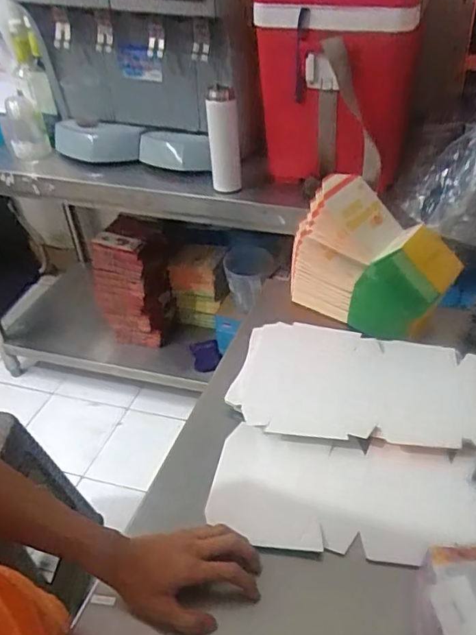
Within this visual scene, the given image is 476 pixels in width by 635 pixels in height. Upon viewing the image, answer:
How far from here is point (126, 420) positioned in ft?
6.581

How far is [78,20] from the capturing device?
54.85 inches

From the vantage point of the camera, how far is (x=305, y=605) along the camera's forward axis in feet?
1.790

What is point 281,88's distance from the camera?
126.2cm

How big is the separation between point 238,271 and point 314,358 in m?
1.066

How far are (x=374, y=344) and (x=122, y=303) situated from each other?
132.9cm

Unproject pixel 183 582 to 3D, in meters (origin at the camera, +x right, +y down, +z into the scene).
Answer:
(-0.054, 0.268, 0.524)

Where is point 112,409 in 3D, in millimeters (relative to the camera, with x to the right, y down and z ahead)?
(-456, 352, 2033)

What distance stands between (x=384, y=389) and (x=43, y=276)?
7.077 ft

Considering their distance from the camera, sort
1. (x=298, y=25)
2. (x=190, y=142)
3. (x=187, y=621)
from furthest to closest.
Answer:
(x=190, y=142), (x=298, y=25), (x=187, y=621)

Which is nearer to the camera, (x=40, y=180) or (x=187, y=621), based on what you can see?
(x=187, y=621)

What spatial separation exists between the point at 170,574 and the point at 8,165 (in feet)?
4.434

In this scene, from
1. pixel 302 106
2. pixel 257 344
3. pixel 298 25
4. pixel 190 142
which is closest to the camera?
pixel 257 344

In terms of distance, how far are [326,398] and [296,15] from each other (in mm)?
777

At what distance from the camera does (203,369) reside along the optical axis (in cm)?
199.2

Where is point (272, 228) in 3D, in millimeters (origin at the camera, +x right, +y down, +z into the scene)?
(86, -202, 1305)

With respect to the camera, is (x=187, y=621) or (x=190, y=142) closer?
(x=187, y=621)

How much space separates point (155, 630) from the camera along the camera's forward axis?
54.0 cm

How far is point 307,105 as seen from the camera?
125.2 cm

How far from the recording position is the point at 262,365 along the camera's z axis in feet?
2.641

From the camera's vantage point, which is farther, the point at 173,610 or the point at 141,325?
the point at 141,325

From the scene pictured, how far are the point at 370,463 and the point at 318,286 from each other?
13.23 inches

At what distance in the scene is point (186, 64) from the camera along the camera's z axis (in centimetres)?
138.3
